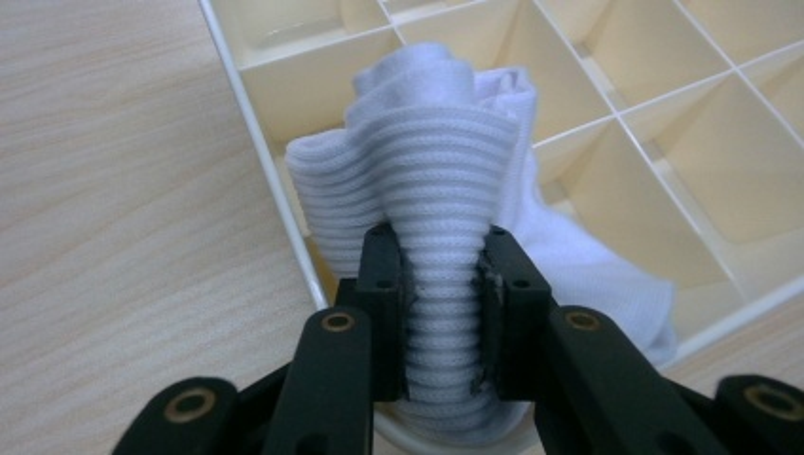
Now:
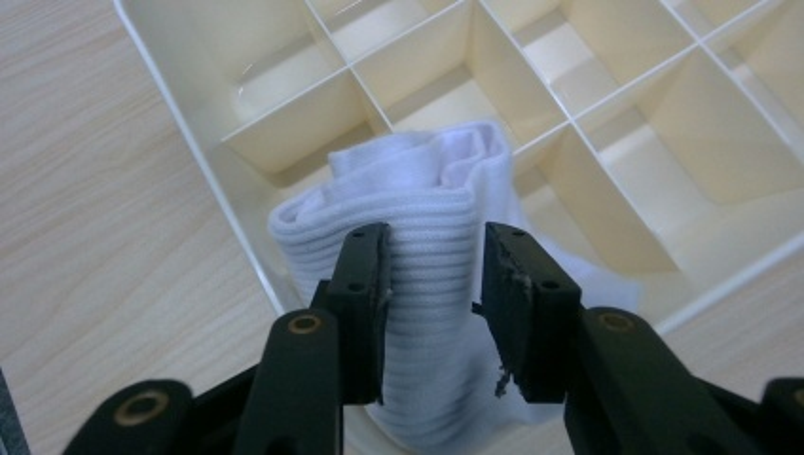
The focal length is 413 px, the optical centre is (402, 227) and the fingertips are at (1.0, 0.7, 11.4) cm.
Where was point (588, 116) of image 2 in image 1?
[635, 115]
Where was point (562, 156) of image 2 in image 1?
[596, 160]
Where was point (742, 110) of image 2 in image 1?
[774, 139]
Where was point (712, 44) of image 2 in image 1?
[747, 73]
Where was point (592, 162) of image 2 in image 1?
[640, 163]
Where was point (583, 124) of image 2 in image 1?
[629, 122]
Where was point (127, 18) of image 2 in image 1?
out of view
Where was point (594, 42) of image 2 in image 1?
[616, 77]
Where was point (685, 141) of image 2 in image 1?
[704, 175]
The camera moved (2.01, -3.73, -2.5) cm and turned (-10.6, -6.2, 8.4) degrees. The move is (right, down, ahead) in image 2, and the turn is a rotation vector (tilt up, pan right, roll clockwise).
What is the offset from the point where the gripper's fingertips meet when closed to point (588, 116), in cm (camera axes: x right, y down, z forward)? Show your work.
Same point in image 1: (635, 115)
Lens distortion: small
With the camera's turn undone = (635, 115) rotated by (10.6, 6.2, -8.4) degrees = (693, -27)
Parallax in y = -27 - 116 = -143 px
Pixels from centre = -27 - 227 = -254 px
Depth = (focal length * move down - pixels from centre * move ahead) / parallax = (413 * (-3.73) - (-254) * (-2.5)) / (-143) = (-1540.49 - 635) / (-143) = -2175.49 / (-143) = 15.2 cm
Right of the camera = (x - centre x) * depth / focal length = (588 - 402) * 15.2 / 413 = 6.8 cm
Down from the camera = (y - centre y) * depth / focal length = (116 - 227) * 15.2 / 413 = -4.1 cm
Offset = (right, down, depth) - fingertips = (6.8, -4.1, 15.2) - (1.0, 0.7, 11.4) = (5.8, -4.8, 3.8) cm
Between the fingers? no
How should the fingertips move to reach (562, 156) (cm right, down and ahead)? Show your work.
Same point in image 1: (596, 160)
Lens distortion: small
With the camera's turn undone = (596, 160) rotated by (10.6, 6.2, -8.4) degrees = (648, 36)
Parallax in y = 36 - 156 = -120 px
Pixels from centre = 36 - 227 = -191 px
Depth = (focal length * move down - pixels from centre * move ahead) / parallax = (413 * (-3.73) - (-191) * (-2.5)) / (-120) = (-1540.49 - 477.5) / (-120) = -2017.99 / (-120) = 16.8 cm
Right of the camera = (x - centre x) * depth / focal length = (562 - 402) * 16.8 / 413 = 6.5 cm
Down from the camera = (y - centre y) * depth / focal length = (156 - 227) * 16.8 / 413 = -2.9 cm
Offset = (right, down, depth) - fingertips = (6.5, -2.9, 16.8) - (1.0, 0.7, 11.4) = (5.5, -3.6, 5.4) cm
Between the fingers? no
